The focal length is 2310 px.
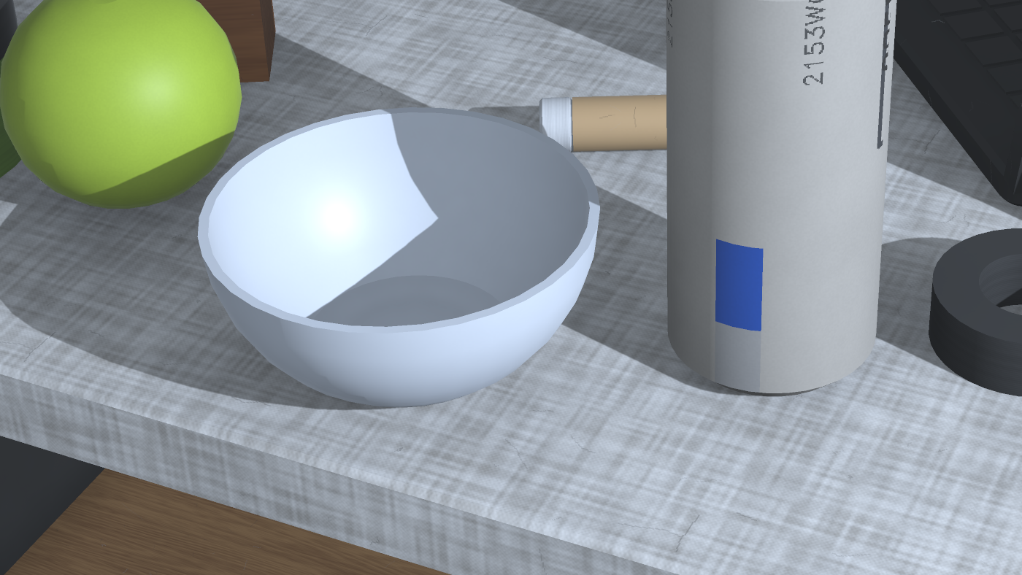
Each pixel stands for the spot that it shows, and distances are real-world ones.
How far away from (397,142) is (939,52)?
0.207 meters

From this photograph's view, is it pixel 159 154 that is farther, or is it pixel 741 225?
pixel 159 154

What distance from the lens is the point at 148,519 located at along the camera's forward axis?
1.569 metres

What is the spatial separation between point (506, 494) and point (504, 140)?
0.122 m

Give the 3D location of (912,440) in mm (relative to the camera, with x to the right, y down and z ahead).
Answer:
(114, 43, 655)

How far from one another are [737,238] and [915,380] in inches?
3.15

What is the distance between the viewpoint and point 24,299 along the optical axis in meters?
0.729

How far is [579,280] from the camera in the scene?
654 mm

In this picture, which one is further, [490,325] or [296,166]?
[296,166]

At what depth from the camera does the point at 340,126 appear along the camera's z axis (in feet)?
2.338

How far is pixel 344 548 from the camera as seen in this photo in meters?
1.538

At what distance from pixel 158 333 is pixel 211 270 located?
2.70 inches

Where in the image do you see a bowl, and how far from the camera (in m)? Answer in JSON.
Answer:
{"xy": [401, 251], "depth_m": 0.723}

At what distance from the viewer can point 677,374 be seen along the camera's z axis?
0.684 m

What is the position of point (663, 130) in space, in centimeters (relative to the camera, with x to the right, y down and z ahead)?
(5.1, -5.3, 77.3)

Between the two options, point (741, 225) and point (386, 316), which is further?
point (386, 316)

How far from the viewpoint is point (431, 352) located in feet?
2.064

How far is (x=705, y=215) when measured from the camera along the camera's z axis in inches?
25.18
